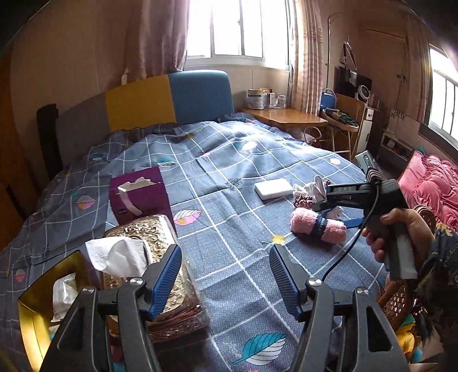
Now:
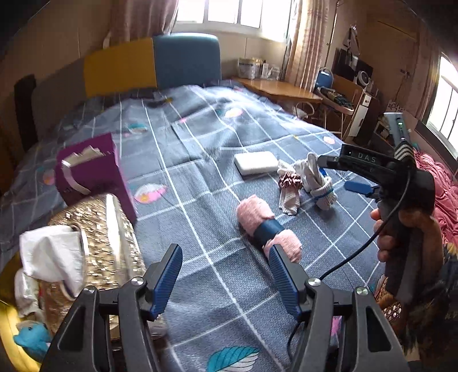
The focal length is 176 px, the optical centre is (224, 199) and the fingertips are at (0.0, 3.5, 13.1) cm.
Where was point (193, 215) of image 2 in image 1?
[225, 233]
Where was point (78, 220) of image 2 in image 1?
[137, 233]
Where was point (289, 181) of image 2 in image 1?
[304, 202]
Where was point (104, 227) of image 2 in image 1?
[163, 237]
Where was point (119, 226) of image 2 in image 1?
[174, 238]
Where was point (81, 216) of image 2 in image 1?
[140, 230]
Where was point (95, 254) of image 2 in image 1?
[158, 256]
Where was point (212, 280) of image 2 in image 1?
[244, 281]
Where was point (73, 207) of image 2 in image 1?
[131, 224]
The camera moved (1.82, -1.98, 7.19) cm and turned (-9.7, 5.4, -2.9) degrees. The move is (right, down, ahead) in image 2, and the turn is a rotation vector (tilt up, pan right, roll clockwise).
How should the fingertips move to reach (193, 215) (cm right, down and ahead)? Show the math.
Same point in image 1: (225, 233)
Lens distortion: small
Without the rotation = (225, 233) rotated by (9.7, -5.4, 2.9) degrees = (208, 202)
Shift in x = 208 − 193 = 15 px
Pixels from centre = 208 − 224 = -16 px
Depth = (focal length × move right − pixels from centre × move ahead) / shift = (176 × 1.82 − (-16) × 7.19) / 15 = (320.32 − (-115.04)) / 15 = 435.36 / 15 = 29.0 cm
Right of the camera = (x − centre x) × depth / focal length = (193 − 224) × 29.0 / 176 = -5.1 cm
Down from the camera = (y − centre y) × depth / focal length = (215 − 199) × 29.0 / 176 = 2.6 cm
Offset = (right, down, depth) − fingertips = (-5.1, 2.6, 29.0) − (0.0, 3.5, 13.1) = (-5.1, -0.9, 15.9) cm
Would closing now pinch that exact spot? no
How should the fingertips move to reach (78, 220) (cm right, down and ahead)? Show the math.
Same point in image 1: (137, 233)
Lens distortion: too large to triangulate
Estimated depth ≈ 14.3 cm
Right of the camera ≈ -16.2 cm
Down from the camera ≈ 2.3 cm
Offset = (right, down, depth) − fingertips = (-16.2, 2.3, 14.3) − (0.0, 3.5, 13.1) = (-16.2, -1.2, 1.2) cm
Would closing now pinch that exact spot? no
